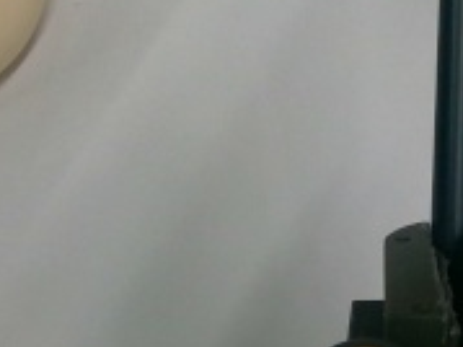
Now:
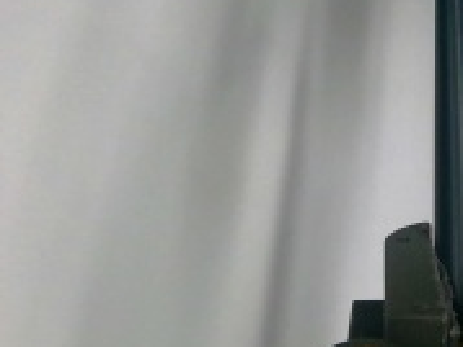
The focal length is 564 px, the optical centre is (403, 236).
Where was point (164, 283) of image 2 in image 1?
[340, 77]
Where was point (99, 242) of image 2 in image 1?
[288, 22]
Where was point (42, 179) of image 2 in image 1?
out of view
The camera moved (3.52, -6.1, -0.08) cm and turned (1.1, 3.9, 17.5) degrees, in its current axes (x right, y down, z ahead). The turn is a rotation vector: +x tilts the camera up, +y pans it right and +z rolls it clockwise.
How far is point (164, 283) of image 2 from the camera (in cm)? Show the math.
In image 1: (340, 77)
Lens distortion: small
Without the rotation = (340, 77) rotated by (-1.1, -3.9, -17.5) degrees = (258, 119)
Shift in y = 119 - 283 = -164 px
Pixels from centre = 119 - 236 = -117 px
Depth = (focal length * move down - pixels from centre * move ahead) / shift = (564 * (-6.1) - (-117) * (-0.08)) / (-164) = (-3440.4 - 9.36) / (-164) = -3449.76 / (-164) = 21.0 cm
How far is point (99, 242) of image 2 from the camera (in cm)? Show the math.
In image 1: (288, 22)
Lens distortion: small
Without the rotation = (288, 22) rotated by (-1.1, -3.9, -17.5) degrees = (190, 81)
Shift in y = 81 - 242 = -161 px
Pixels from centre = 81 - 236 = -155 px
Depth = (focal length * move down - pixels from centre * move ahead) / shift = (564 * (-6.1) - (-155) * (-0.08)) / (-161) = (-3440.4 - 12.4) / (-161) = -3452.8 / (-161) = 21.4 cm
